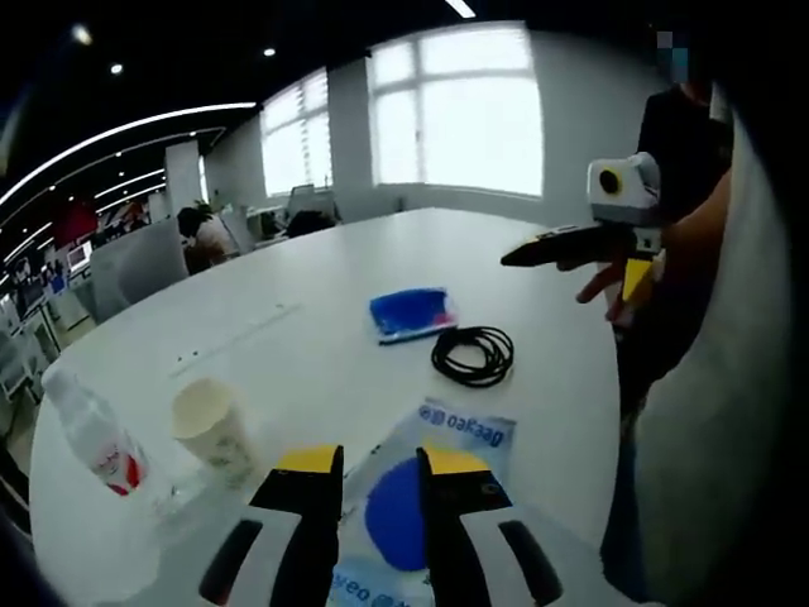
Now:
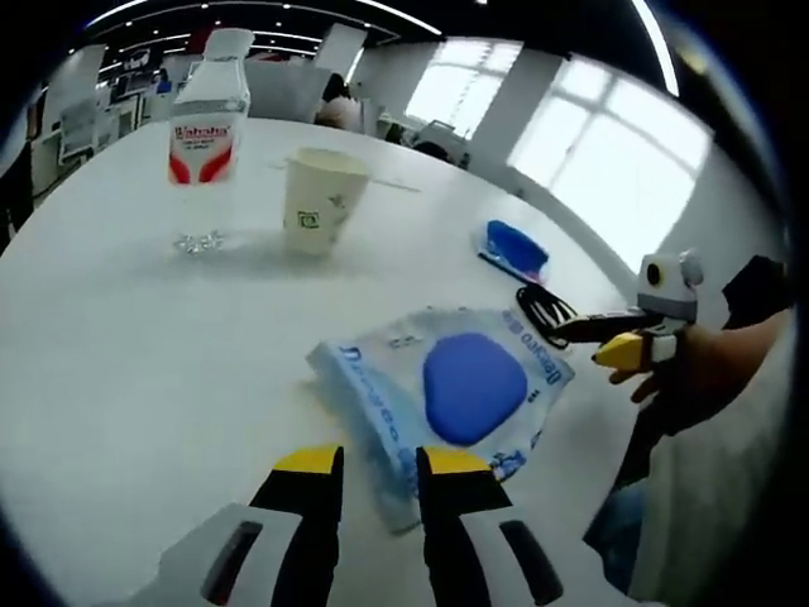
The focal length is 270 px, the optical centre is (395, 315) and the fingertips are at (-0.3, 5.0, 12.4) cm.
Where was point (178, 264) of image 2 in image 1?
[167, 529]
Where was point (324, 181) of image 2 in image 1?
[206, 439]
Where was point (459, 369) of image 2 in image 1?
[393, 512]
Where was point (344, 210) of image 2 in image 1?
[235, 441]
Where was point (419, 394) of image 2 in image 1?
[373, 550]
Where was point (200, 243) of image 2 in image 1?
[168, 504]
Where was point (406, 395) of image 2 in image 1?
[364, 557]
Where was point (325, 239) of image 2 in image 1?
[241, 461]
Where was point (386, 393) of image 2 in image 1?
[348, 568]
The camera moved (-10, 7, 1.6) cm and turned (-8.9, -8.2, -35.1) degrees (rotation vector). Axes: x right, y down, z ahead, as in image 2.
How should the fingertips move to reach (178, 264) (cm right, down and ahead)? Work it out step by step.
Same point in image 1: (167, 529)
Lens distortion: too large to triangulate
Depth ≈ 15.7 cm
Right of the camera ≈ -16.9 cm
Down from the camera ≈ -3.9 cm
Offset = (right, down, depth) - fingertips = (-16.9, -3.9, 15.7) - (-0.3, 5.0, 12.4) = (-16.6, -8.9, 3.3) cm
Between the fingers? no
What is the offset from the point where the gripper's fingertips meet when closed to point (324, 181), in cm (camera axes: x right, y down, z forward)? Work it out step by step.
Same point in image 1: (206, 439)
Lens distortion: too large to triangulate
Depth ≈ 16.9 cm
Right of the camera ≈ -5.0 cm
Down from the camera ≈ -9.5 cm
Offset = (right, down, depth) - fingertips = (-5.0, -9.5, 16.9) - (-0.3, 5.0, 12.4) = (-4.7, -14.5, 4.5) cm
Between the fingers? no
